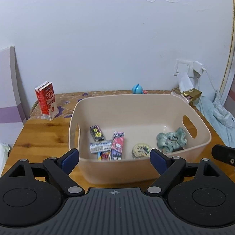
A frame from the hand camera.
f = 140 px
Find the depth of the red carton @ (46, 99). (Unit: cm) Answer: 41.0
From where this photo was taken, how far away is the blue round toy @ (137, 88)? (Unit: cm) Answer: 54.4
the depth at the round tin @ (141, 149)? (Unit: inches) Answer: 13.7
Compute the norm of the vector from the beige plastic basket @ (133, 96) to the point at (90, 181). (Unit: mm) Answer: 246
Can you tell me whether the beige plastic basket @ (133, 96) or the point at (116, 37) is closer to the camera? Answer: beige plastic basket @ (133, 96)
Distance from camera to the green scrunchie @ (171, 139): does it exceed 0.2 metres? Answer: Yes.
